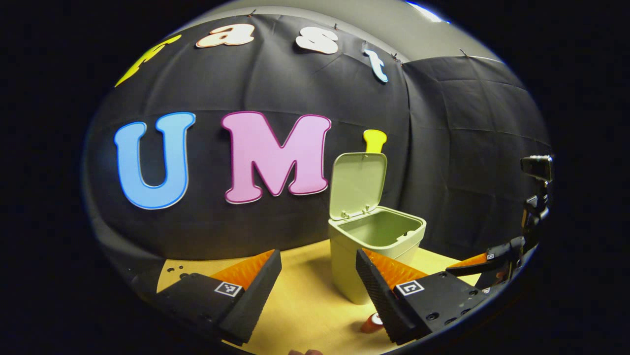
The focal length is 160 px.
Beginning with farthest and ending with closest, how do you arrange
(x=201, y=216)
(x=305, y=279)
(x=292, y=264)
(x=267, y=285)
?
1. (x=292, y=264)
2. (x=305, y=279)
3. (x=201, y=216)
4. (x=267, y=285)

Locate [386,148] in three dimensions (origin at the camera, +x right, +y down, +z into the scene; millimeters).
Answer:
(365, -193, 744)

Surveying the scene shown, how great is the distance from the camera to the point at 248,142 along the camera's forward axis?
41.1cm

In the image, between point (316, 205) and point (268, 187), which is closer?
point (268, 187)

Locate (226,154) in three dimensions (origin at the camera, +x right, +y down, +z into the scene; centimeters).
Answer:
(-25.6, -8.9, 39.0)

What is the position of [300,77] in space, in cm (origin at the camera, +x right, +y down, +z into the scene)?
(-5.3, -41.7, 44.0)

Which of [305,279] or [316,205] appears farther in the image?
[316,205]

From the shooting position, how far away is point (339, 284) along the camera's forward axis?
378mm

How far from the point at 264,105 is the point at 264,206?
1.200ft

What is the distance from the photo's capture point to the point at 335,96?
20.88 inches

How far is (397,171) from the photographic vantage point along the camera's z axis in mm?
836

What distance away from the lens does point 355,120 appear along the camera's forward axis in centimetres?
60.3

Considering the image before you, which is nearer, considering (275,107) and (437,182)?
(275,107)

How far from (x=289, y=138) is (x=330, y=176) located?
22.4 cm

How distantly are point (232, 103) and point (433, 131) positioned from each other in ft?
3.531

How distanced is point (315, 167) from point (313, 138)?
0.368 ft

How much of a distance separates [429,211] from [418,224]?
0.635 meters

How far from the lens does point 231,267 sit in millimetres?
93

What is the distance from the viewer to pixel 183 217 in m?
0.356

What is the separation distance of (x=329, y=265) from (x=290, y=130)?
56.2cm

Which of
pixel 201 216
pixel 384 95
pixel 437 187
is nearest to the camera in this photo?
pixel 201 216

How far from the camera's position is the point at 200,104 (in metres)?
0.306

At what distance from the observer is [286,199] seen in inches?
20.55
